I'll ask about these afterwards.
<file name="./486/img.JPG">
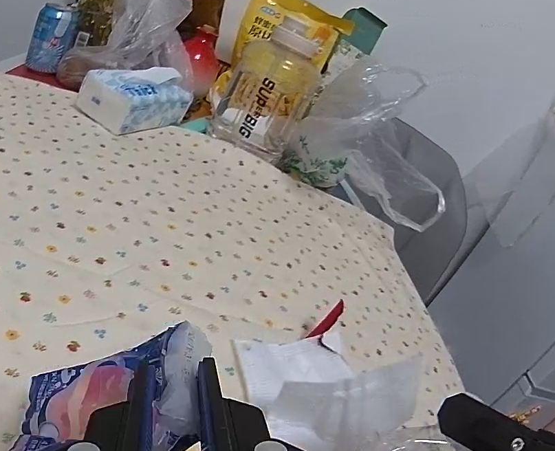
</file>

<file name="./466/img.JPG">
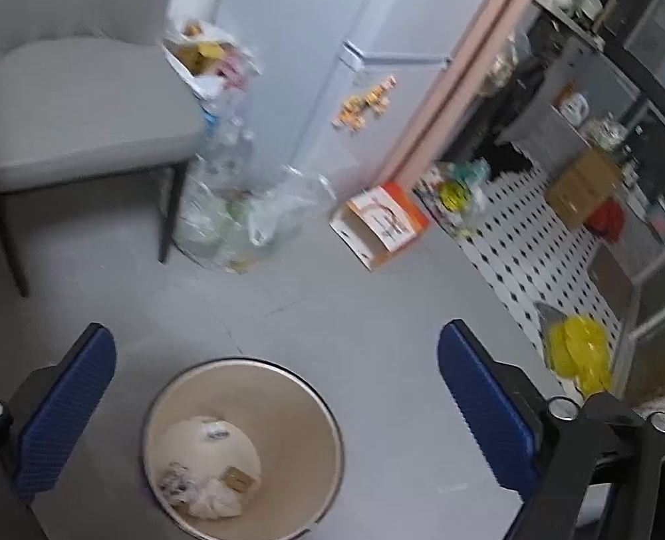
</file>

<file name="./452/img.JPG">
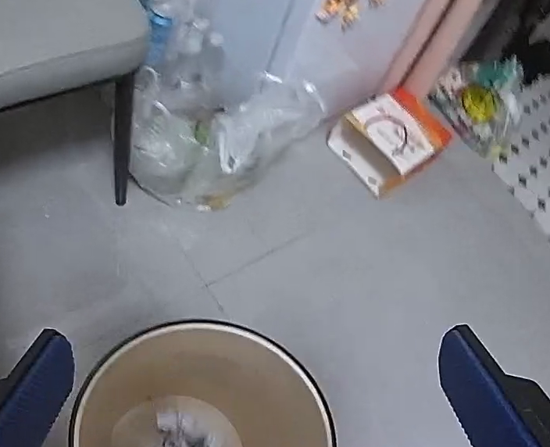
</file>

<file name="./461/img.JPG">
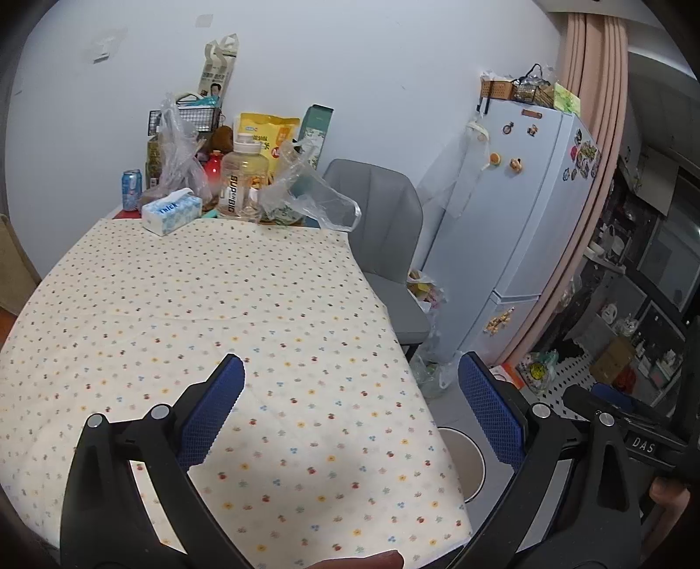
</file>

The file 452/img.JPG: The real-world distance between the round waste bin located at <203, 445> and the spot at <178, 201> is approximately 53.8 cm.
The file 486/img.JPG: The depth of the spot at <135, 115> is 49.0 cm.
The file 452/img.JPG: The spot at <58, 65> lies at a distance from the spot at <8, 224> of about 44.6 cm.
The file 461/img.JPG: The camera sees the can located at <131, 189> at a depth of 52.4 cm.
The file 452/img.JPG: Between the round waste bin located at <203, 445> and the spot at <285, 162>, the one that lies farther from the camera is the spot at <285, 162>.
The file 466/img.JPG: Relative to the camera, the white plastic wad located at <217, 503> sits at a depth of 57.2 cm.
